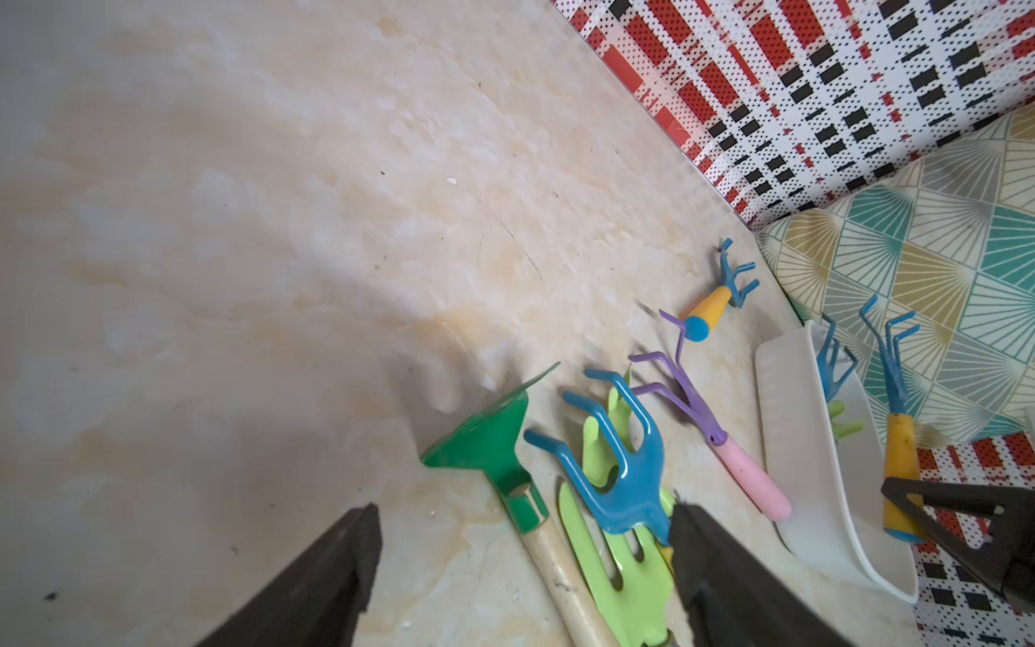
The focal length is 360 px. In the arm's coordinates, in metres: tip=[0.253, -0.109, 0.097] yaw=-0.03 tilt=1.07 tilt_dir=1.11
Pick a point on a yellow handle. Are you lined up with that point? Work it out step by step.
Yellow handle: pixel (900, 452)
Spot straight below the gripper: (398, 519)
Error right in the picture ≈ 0.413 m
Error up in the picture ≈ 0.046 m
Picture right, in the arm's axes = (cos(yaw), sin(yaw)) = (cos(-0.03), sin(-0.03)) = (1.000, -0.030)
Picture up, in the arm's axes = (-sin(yaw), cos(yaw)) = (0.030, 1.000)
Move = error right × picture right + error up × picture up = 0.413 × (1.000, -0.030) + 0.046 × (0.030, 1.000) = (0.414, 0.034) m
New position = tip + move = (0.253, -0.109) + (0.414, 0.034) = (0.667, -0.075) m
Distance to move = √(0.414² + 0.034²) = 0.415 m
Lined up (within 0.02 m)? 0.415 ≥ 0.02, so no
